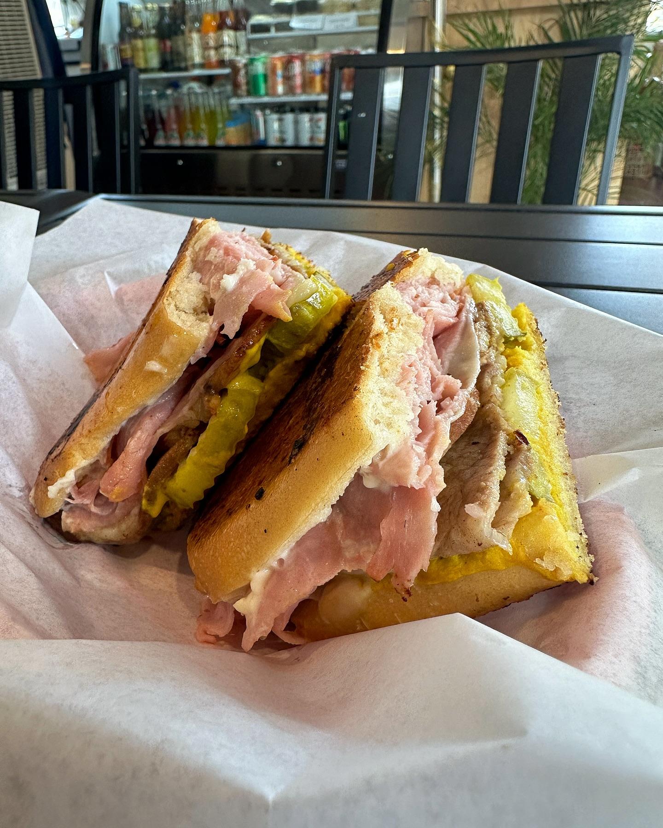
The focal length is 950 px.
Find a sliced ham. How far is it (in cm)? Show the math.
Position in the image: (386, 484)
Opposite edges: (249, 648), (473, 303)
Size in the image = √((473 − 249)² + (648 − 303)²) = 411 px
True size ≈ 10.7 cm
Depth = focal length × true size / size in the image = 950 × 10.7 / 411 = 24.7 cm
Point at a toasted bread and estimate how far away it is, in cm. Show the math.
Position in the image: (477, 571)
Opposite edges: (301, 638), (572, 474)
Size in the image = √((572 − 301)² + (638 − 474)²) = 317 px
True size ≈ 8.3 cm
Depth = focal length × true size / size in the image = 950 × 8.3 / 317 = 24.9 cm
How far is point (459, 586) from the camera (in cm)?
25.0
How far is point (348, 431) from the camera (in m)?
0.23
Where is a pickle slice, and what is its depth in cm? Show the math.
Position in the image: (215, 443)
Opposite edges: (177, 504), (255, 378)
Size in the image = √((255 − 177)² + (504 − 378)²) = 148 px
True size ≈ 4.3 cm
Depth = focal length × true size / size in the image = 950 × 4.3 / 148 = 27.6 cm
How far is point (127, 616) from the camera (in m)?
0.28
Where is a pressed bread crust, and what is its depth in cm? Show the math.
Position in the image: (315, 435)
Opposite edges: (206, 592), (442, 259)
Size in the image = √((442 − 206)² + (592 − 259)²) = 408 px
True size ≈ 10.8 cm
Depth = focal length × true size / size in the image = 950 × 10.8 / 408 = 25.1 cm
